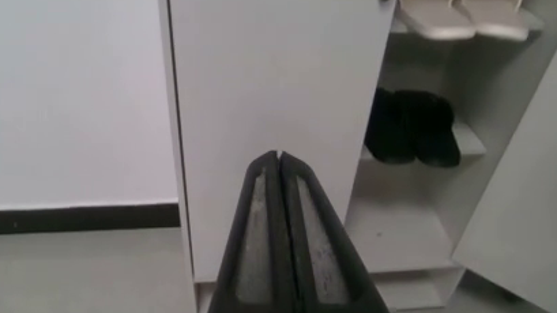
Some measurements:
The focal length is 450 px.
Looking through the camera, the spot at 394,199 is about 85.8 centimetres away.
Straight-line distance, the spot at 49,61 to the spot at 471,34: 58.6 centimetres.
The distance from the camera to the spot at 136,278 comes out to 81.5 centimetres.
